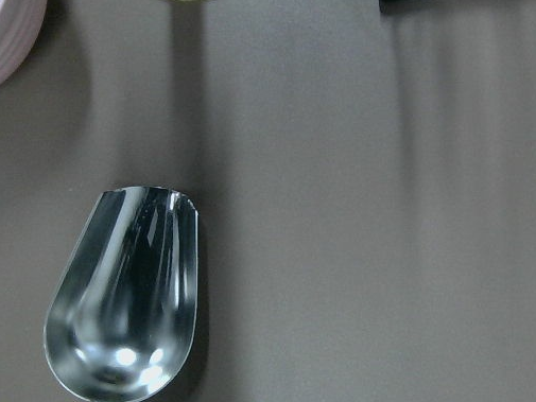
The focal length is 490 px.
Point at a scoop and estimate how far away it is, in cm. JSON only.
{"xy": [122, 313], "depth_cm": 33.2}
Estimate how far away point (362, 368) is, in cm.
35.9
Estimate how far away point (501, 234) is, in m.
0.36
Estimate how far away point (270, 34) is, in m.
0.36
